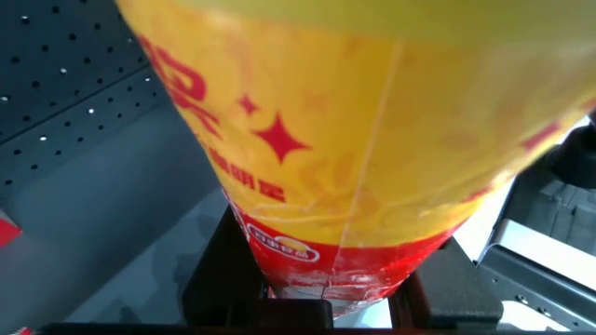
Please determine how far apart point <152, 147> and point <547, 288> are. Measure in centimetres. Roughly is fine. 50
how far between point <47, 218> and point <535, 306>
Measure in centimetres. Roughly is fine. 54
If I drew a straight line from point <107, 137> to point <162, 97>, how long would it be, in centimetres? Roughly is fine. 8
